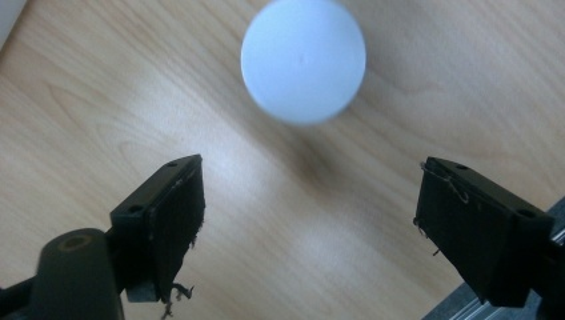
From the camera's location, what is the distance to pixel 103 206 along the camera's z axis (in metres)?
0.17

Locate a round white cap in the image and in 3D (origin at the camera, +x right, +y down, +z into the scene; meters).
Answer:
(303, 60), at (0.007, -0.032, 0.093)

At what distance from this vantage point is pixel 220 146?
0.15 metres

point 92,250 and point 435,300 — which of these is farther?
point 435,300

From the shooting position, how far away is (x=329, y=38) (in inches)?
3.57

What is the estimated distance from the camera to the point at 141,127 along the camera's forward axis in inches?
6.08

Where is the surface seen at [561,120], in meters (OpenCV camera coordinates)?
(0.141, -0.020, 0.145)

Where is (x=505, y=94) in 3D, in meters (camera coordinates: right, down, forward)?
(0.112, -0.033, 0.144)

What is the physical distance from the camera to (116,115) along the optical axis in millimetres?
154

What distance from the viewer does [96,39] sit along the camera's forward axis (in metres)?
0.14

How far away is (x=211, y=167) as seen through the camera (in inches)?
6.20

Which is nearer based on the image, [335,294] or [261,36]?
[261,36]

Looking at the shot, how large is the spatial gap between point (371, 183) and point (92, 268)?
5.21 inches

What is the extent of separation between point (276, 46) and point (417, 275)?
15.0 cm

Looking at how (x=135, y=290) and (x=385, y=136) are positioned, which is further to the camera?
(x=385, y=136)

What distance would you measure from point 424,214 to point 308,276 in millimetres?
93

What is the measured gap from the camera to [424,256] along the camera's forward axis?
16.4cm

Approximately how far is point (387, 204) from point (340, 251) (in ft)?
0.12
